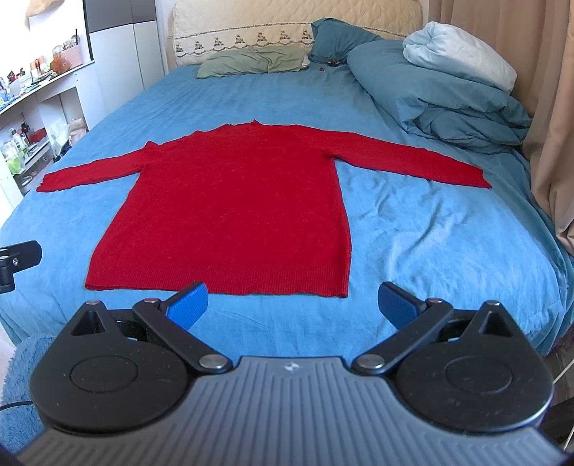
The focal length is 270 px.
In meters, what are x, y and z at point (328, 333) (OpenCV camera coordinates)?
(0.044, 0.127, 0.304)

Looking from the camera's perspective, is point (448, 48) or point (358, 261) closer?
point (358, 261)

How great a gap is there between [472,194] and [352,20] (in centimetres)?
153.0

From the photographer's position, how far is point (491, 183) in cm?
55.1

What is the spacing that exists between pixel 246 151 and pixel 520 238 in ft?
2.23

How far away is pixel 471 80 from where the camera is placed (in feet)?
1.96

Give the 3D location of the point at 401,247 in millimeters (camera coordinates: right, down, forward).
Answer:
(177, 31, 405)

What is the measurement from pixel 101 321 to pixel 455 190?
2.082 ft

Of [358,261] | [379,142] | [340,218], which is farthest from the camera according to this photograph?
[379,142]

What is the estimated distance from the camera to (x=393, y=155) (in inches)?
24.01

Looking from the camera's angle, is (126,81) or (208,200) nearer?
(208,200)

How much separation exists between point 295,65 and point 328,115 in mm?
727

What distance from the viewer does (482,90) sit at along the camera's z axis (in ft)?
1.89

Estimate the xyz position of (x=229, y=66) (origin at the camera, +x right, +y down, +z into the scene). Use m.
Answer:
(-0.359, -0.939, 1.317)

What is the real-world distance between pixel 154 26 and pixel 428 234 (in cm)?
216.0

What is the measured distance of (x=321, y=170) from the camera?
1.878 ft

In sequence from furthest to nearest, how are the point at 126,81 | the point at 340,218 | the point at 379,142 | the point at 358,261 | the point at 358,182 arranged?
the point at 126,81 > the point at 379,142 > the point at 358,182 > the point at 340,218 > the point at 358,261

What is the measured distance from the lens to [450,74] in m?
0.63

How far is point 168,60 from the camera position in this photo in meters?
1.63

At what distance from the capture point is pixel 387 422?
0.129 feet

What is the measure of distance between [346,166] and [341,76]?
105.8 cm

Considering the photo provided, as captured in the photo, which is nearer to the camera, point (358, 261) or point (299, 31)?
point (358, 261)

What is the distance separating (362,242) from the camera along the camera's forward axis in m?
0.42
